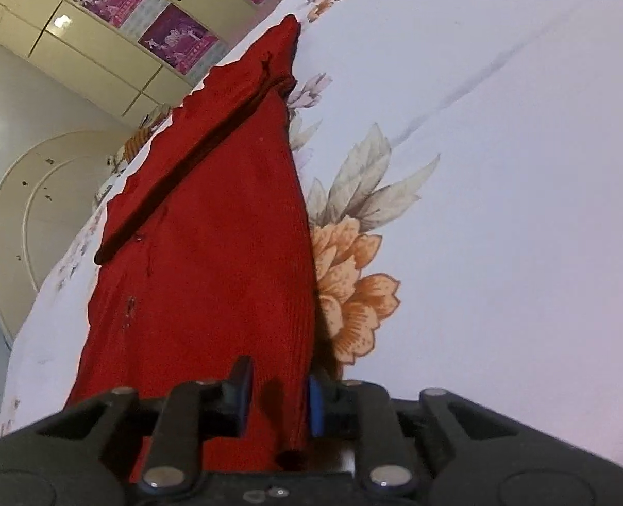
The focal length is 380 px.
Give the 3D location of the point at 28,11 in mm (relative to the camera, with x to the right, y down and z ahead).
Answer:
(-1951, -1800, 1750)

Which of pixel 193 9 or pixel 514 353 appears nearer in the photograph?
pixel 514 353

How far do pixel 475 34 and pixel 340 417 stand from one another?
0.20 meters

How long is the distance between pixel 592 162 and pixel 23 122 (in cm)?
265.6

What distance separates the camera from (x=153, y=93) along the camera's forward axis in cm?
255.6

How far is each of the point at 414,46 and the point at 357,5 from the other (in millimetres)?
163

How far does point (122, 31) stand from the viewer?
215.6 cm

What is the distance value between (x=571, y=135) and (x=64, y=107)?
2.92 m

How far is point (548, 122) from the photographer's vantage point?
124 mm

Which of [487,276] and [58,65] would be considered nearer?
[487,276]

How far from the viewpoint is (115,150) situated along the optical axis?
2304mm

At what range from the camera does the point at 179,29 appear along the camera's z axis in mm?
2283

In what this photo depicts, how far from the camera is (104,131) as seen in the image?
2.31m

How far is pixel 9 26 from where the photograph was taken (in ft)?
5.77

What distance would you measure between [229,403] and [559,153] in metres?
0.14

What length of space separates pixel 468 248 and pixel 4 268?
5.919ft

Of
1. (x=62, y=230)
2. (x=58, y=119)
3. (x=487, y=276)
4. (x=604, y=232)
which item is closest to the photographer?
(x=604, y=232)

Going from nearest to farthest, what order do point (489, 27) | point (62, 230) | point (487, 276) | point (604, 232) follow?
1. point (604, 232)
2. point (487, 276)
3. point (489, 27)
4. point (62, 230)

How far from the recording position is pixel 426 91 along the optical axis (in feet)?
0.60

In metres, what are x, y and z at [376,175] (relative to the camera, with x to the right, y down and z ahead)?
(0.032, -0.037, 0.180)

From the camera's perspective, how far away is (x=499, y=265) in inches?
4.60

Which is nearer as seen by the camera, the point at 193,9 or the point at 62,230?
the point at 62,230

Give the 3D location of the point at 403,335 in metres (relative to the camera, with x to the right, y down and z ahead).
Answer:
(0.033, 0.029, 0.131)
